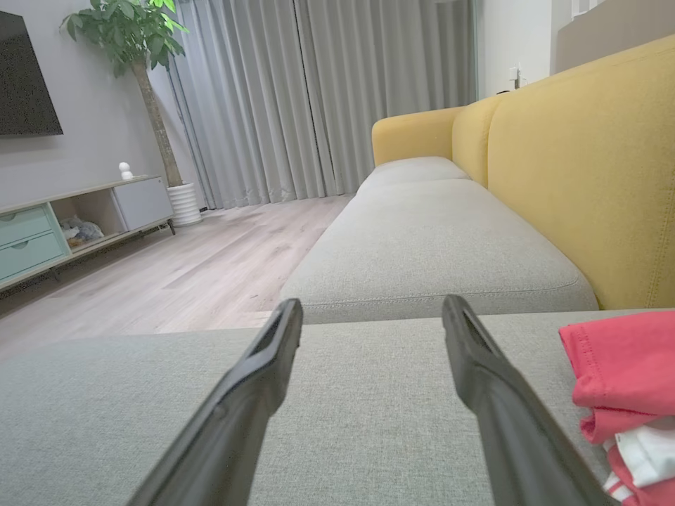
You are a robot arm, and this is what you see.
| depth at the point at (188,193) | 3.28 m. |
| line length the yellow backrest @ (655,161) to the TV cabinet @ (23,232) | 2.50 m. |
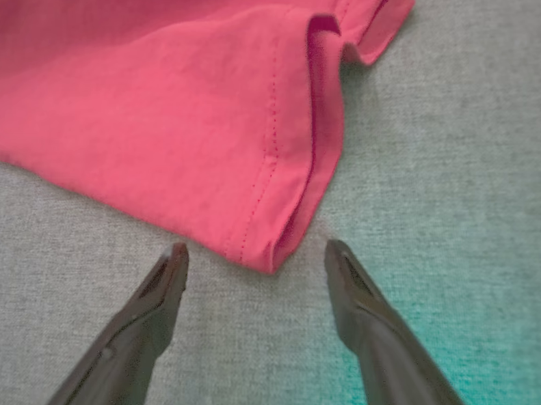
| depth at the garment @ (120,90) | 0.15 m. |
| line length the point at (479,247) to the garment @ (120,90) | 0.15 m. |
